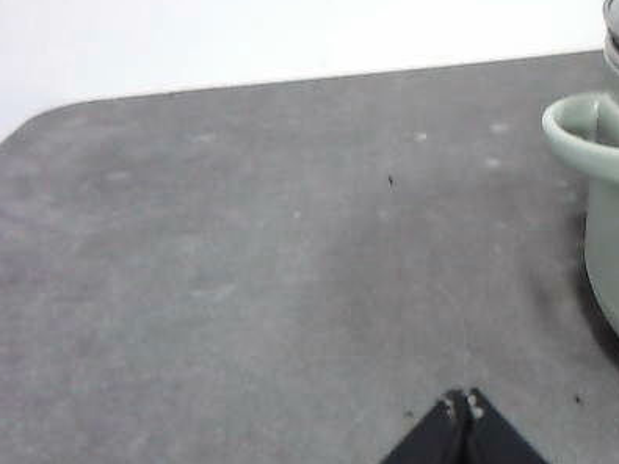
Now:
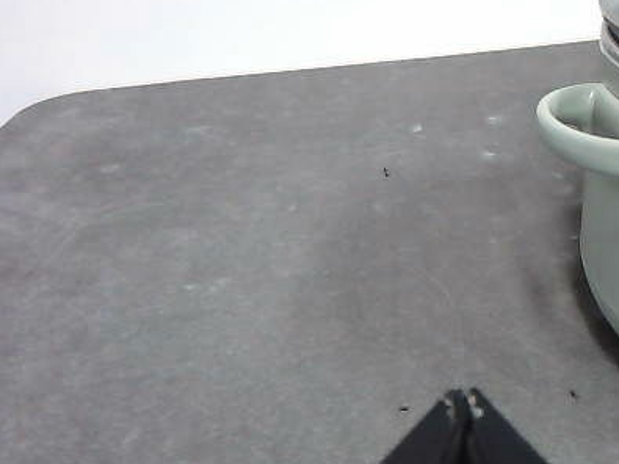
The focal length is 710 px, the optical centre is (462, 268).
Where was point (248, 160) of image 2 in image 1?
[254, 168]
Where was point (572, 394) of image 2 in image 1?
[577, 399]
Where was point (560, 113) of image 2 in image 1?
[564, 123]
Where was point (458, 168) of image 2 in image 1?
[462, 176]
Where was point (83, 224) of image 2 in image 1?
[91, 232]
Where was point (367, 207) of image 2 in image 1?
[372, 215]
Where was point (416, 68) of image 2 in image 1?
[420, 77]
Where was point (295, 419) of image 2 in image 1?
[301, 424]
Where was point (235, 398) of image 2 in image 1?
[242, 404]
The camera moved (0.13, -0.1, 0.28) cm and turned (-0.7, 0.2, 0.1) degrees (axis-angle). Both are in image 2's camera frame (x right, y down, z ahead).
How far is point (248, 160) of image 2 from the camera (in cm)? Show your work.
Match in image 1: (254, 168)
Lens distortion: small
Corrected for the turn = (254, 168) rotated by (0.7, -0.2, -0.1) degrees = (251, 159)
Shift in x = 251 - 248 = 3 px, too small to triangulate
Depth ≈ 54.8 cm
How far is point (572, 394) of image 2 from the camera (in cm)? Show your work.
Match in image 1: (577, 399)
Lens distortion: small
Corrected for the turn = (577, 399) rotated by (0.7, -0.2, -0.1) degrees = (574, 390)
Shift in y = 390 - 394 = -4 px, too small to triangulate
Depth ≈ 30.3 cm
